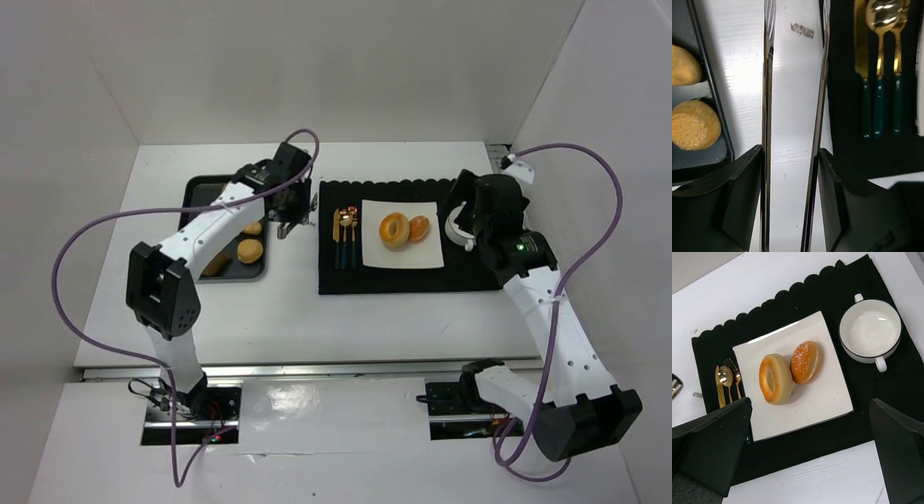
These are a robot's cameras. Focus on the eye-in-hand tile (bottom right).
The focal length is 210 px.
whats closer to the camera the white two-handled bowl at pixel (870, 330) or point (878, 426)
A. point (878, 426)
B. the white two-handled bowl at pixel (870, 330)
A. point (878, 426)
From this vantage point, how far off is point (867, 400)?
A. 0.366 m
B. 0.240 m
A. 0.366 m
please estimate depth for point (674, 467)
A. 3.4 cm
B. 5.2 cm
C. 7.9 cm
C. 7.9 cm
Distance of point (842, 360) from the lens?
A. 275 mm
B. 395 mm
B. 395 mm
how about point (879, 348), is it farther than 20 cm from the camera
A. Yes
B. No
A. Yes
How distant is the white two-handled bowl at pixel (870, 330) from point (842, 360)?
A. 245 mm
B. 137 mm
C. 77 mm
C. 77 mm
